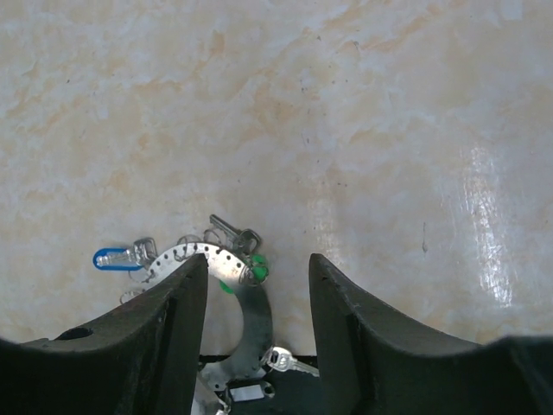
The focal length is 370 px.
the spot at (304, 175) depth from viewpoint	30.8 centimeters
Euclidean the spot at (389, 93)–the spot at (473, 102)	5.8 centimeters
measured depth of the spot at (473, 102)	26.8 centimeters
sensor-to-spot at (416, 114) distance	28.0 centimeters
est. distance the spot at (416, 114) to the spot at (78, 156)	32.0 centimeters
